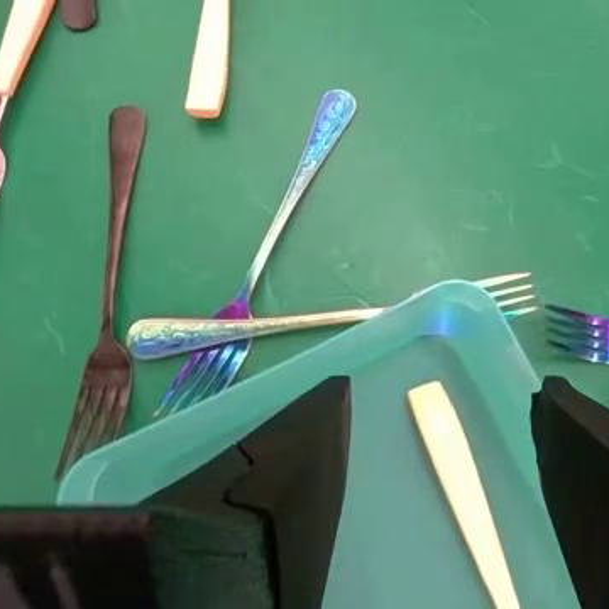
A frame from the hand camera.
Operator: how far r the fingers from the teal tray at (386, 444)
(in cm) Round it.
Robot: Close to 17 cm.
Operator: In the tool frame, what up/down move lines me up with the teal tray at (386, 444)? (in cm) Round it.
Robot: The gripper's vertical error to the teal tray at (386, 444), expressed in its own frame, is 10 cm down.
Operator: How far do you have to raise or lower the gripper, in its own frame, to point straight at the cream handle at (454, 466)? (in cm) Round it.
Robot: Should be 11 cm down.
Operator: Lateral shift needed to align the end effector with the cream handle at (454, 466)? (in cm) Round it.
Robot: Just about 2 cm right.
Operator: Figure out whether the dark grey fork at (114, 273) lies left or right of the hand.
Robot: Looks like left.
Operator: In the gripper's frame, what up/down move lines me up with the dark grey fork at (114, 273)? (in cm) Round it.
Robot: The gripper's vertical error to the dark grey fork at (114, 273), expressed in its own frame, is 3 cm down.
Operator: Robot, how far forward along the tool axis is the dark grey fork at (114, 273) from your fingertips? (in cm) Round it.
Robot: The dark grey fork at (114, 273) is 18 cm ahead.
